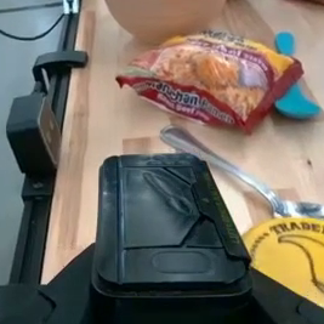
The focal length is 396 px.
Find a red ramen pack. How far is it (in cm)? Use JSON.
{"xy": [206, 75], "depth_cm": 32.0}
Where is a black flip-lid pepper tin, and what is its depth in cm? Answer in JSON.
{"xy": [167, 238], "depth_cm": 8.2}
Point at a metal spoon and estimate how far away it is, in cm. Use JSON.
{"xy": [238, 175], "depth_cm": 28.8}
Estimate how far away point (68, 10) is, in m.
0.551
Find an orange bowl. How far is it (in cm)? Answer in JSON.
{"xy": [162, 0], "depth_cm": 38.0}
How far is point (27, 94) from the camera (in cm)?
205.2
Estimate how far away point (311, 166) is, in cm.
29.7
